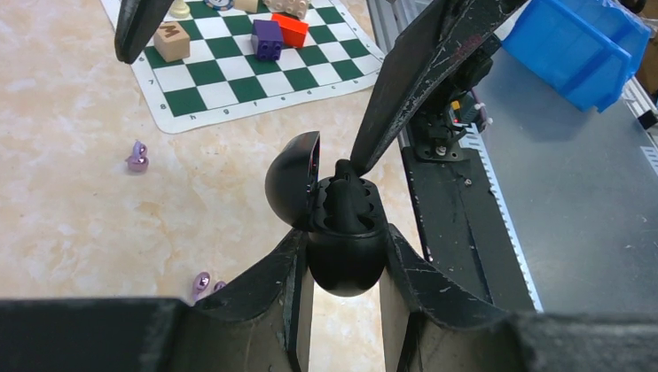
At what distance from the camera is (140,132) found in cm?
39.9

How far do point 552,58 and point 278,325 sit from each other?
0.709 m

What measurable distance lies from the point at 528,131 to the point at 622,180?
173mm

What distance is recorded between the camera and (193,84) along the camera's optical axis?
449 mm

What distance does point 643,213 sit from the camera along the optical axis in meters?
0.550

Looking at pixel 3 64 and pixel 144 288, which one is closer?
pixel 144 288

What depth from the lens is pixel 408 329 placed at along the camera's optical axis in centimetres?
8.9

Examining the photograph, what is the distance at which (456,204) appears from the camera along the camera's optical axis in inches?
18.14

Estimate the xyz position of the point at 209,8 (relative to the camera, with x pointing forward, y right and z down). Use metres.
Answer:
(0.523, -0.161, -0.241)

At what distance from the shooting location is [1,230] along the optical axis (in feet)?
1.047

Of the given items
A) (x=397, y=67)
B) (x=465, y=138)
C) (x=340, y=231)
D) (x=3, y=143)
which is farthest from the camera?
(x=465, y=138)

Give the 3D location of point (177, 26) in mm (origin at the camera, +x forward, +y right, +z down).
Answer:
(448, -175, -186)

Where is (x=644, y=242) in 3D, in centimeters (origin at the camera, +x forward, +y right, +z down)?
(51.7, 44.6, 8.0)

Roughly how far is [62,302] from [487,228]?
18.48 inches

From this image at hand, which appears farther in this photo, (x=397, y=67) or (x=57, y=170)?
(x=57, y=170)

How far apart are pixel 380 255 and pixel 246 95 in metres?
0.394

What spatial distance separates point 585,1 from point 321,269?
0.793 m

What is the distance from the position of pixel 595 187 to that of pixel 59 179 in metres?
0.669

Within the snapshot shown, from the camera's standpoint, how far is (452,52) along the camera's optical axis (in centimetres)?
12.8

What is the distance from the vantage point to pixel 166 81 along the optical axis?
0.441 meters

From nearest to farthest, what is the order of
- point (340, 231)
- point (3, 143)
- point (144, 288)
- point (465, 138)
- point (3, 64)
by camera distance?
1. point (340, 231)
2. point (144, 288)
3. point (3, 143)
4. point (3, 64)
5. point (465, 138)

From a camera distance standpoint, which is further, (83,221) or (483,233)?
(483,233)

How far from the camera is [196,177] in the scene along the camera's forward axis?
390 mm
